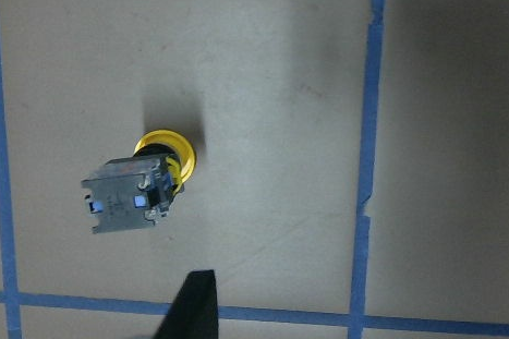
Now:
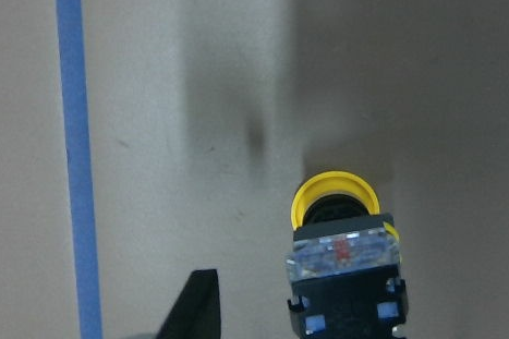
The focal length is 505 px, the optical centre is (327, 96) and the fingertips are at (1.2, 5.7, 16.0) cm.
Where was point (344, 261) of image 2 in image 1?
[119, 172]
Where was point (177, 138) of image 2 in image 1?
[60, 103]
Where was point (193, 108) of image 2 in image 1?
[70, 84]
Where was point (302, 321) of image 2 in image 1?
[90, 204]
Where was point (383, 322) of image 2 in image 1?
[138, 208]
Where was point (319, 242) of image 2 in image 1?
[118, 164]
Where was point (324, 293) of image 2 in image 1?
[100, 187]
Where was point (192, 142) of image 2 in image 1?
[70, 106]
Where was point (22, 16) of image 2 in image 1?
out of view
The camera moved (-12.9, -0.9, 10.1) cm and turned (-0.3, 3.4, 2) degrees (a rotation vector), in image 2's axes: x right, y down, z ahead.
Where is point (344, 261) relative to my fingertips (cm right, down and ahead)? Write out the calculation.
In image 1: (119, 172)
Lens distortion: small
With the camera's turn undone = (119, 172) rotated by (0.3, -3.4, -2) degrees = (86, 179)
Shift in x = 86 - 344 = -258 px
Pixels from centre = 86 - 327 = -241 px
Depth = (focal length × move right - pixels from centre × move ahead) / shift = (505 × (-12.9) - (-241) × 10.1) / (-258) = (-6514.5 - (-2434.1)) / (-258) = -4080.4 / (-258) = 15.8 cm
Right of the camera = (x - centre x) × depth / focal length = (344 - 327) × 15.8 / 505 = 0.5 cm
Down from the camera = (y - centre y) × depth / focal length = (261 - 96) × 15.8 / 505 = 5.2 cm
Offset = (right, down, depth) - fingertips = (0.5, 5.2, 15.8) - (1.2, 5.7, 16.0) = (-0.7, -0.5, -0.2) cm
Between the fingers? yes
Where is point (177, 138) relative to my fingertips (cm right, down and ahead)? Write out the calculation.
In image 1: (60, 103)
Lens distortion: small
With the camera's turn undone = (60, 103) rotated by (0.3, -3.4, -2) degrees = (21, 111)
Shift in x = 21 - 177 = -156 px
Pixels from centre = 21 - 327 = -306 px
Depth = (focal length × move right - pixels from centre × move ahead) / shift = (505 × (-12.9) - (-306) × 10.1) / (-156) = (-6514.5 - (-3090.6)) / (-156) = -3423.9 / (-156) = 21.9 cm
Right of the camera = (x - centre x) × depth / focal length = (177 - 327) × 21.9 / 505 = -6.5 cm
Down from the camera = (y - centre y) × depth / focal length = (138 - 96) × 21.9 / 505 = 1.8 cm
Offset = (right, down, depth) - fingertips = (-6.5, 1.8, 21.9) - (1.2, 5.7, 16.0) = (-7.7, -3.9, 5.9) cm
Between the fingers? no
